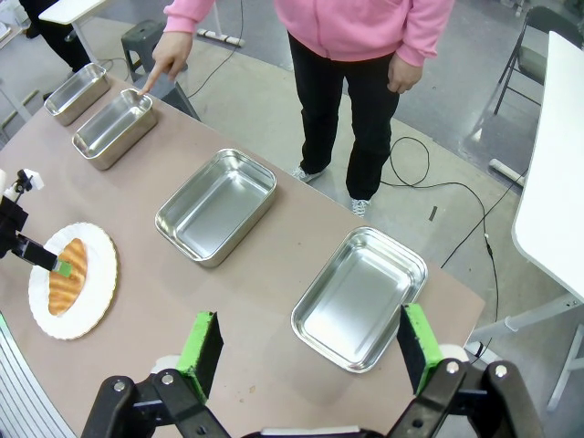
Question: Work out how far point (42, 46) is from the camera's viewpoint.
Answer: 2711 mm

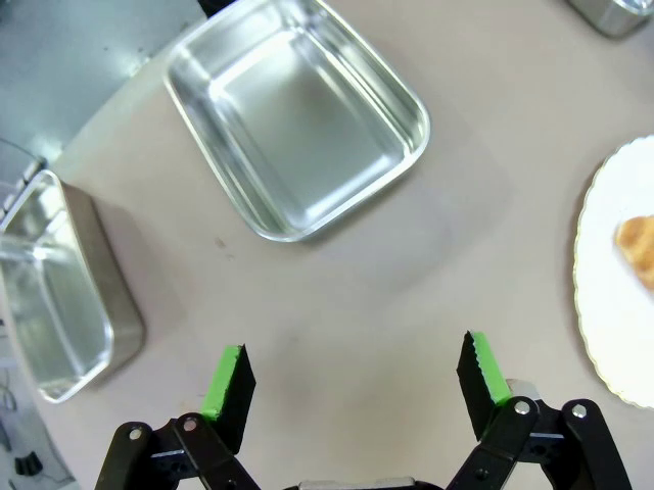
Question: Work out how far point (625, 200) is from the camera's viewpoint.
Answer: 215 mm

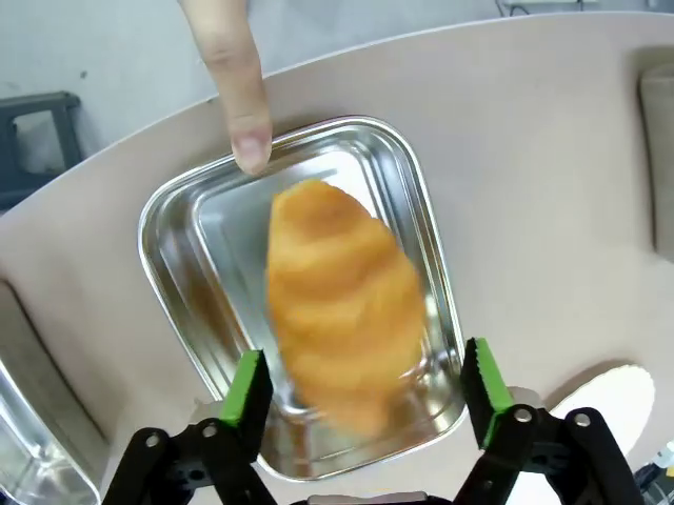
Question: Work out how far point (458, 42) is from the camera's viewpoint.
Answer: 191 mm

